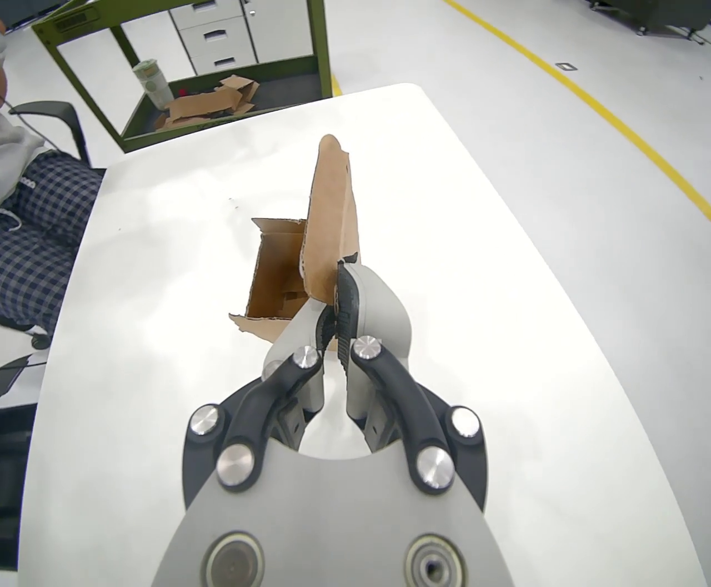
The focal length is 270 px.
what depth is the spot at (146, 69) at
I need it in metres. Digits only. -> 0.753
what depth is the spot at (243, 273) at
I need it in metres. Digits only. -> 0.316
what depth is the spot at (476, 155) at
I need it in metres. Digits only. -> 1.181
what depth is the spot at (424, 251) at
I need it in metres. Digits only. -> 0.303
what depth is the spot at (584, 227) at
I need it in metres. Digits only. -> 0.983
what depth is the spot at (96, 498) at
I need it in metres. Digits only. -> 0.223
